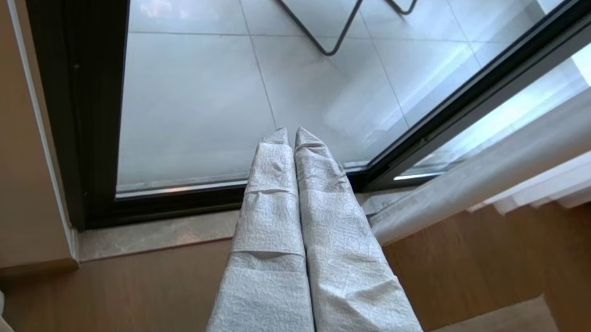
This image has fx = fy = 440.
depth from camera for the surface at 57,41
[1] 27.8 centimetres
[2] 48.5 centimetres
[2] 48.5 centimetres
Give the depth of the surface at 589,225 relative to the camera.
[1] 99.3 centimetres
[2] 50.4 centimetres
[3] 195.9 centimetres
[3] 195.9 centimetres
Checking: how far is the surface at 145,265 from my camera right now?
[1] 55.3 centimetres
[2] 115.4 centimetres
[2] 115.4 centimetres
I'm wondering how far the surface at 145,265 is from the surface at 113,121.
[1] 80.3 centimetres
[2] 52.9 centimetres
[2] 52.9 centimetres
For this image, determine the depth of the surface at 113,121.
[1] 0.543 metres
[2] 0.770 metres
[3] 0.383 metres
[2] 0.770 metres
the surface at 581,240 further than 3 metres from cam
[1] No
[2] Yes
[1] No
